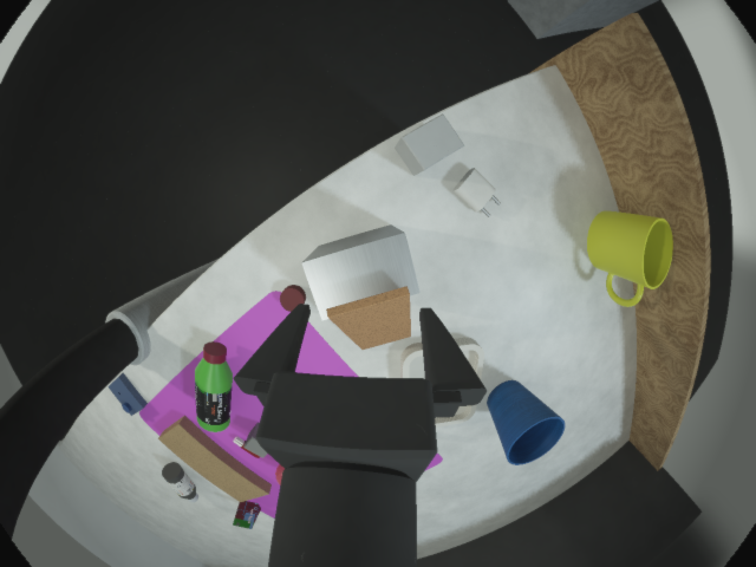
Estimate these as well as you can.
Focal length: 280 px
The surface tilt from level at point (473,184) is 1°.
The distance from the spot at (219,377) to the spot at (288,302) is 131mm.
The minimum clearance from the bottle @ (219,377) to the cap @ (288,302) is 95mm.
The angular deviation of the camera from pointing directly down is 16°.
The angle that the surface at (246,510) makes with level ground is 90°.
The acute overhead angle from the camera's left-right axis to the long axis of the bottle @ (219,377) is 71°.
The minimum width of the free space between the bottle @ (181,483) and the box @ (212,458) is 55mm.
